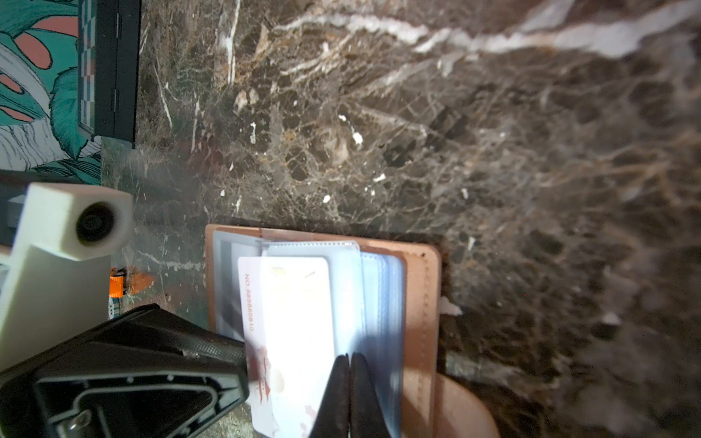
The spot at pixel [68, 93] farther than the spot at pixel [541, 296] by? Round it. Roughly 15 inches
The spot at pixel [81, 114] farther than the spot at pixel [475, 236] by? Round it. Roughly 10 inches
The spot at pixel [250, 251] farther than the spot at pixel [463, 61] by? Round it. Roughly 2 inches
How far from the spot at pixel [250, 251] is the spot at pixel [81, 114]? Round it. Roughly 16 inches
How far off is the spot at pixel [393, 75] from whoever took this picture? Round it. Roughly 4 inches
